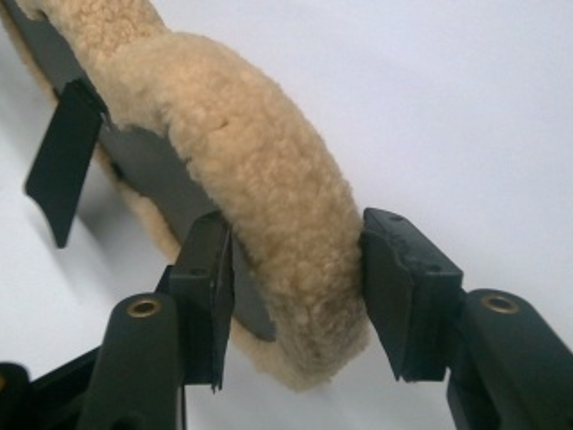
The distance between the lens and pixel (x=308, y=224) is 9.1cm.
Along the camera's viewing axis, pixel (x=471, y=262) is 20.1cm out.
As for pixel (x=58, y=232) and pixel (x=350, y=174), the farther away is pixel (x=350, y=174).
